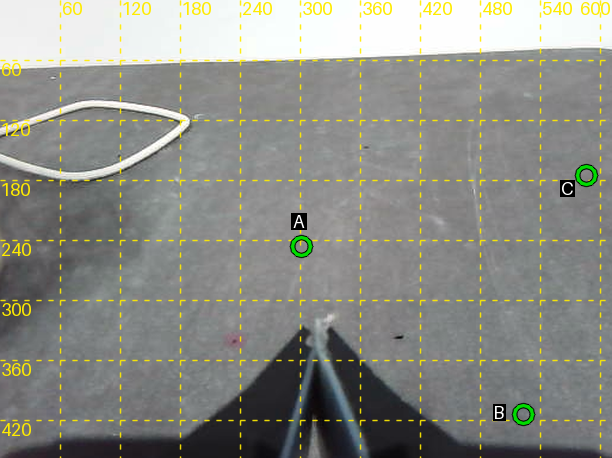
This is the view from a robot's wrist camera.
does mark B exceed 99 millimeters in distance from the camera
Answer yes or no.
Yes.
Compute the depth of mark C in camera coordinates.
About 430 millimeters.
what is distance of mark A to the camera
About 366 millimeters.
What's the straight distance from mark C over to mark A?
About 245 millimeters.
